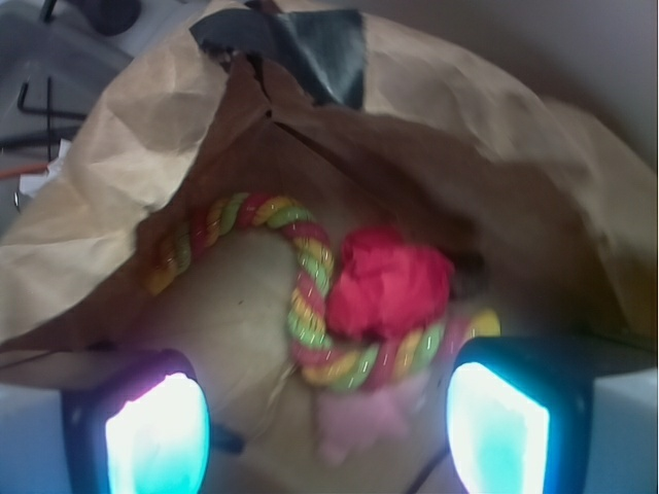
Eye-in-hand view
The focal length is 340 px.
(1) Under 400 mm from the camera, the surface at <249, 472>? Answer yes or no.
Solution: Yes.
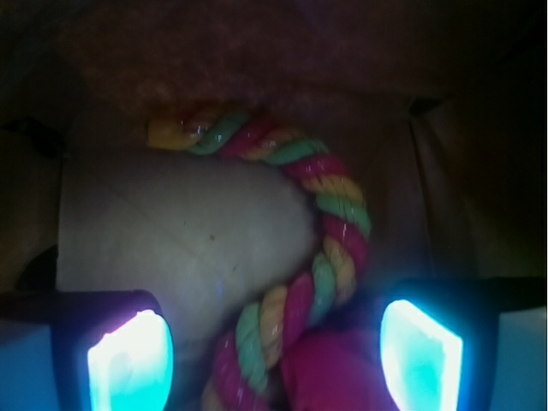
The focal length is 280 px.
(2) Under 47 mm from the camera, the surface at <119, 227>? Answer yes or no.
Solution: No.
